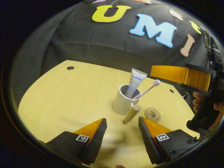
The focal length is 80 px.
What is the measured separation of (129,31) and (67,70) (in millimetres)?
523

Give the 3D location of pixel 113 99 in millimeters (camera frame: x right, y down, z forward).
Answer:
(4, 80, 326)

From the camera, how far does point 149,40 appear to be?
0.41 meters

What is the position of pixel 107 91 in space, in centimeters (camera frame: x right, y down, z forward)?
(-2.3, 4.3, 36.1)

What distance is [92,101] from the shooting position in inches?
11.43

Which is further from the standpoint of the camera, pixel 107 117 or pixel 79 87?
pixel 79 87

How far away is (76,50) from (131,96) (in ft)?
1.97

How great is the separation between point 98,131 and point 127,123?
0.18 m

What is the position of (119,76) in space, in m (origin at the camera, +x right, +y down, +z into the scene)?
(0.054, -0.063, 0.520)

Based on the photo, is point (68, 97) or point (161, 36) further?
point (161, 36)

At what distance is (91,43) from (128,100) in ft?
1.77

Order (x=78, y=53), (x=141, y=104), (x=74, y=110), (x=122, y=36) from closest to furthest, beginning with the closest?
(x=74, y=110) < (x=141, y=104) < (x=122, y=36) < (x=78, y=53)

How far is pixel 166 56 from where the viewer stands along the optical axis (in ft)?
1.49

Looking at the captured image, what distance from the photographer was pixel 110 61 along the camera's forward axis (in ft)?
1.86

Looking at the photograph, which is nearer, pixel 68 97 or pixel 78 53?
pixel 68 97

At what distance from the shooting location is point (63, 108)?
8.80 inches

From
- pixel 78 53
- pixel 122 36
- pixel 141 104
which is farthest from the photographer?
pixel 78 53

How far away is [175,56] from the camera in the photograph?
1.397 feet

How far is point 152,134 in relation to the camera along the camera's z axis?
0.220 feet

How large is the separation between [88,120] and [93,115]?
0.03m

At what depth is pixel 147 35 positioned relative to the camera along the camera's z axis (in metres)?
0.38

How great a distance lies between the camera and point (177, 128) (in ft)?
0.68

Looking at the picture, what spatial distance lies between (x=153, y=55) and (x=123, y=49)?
24.2cm
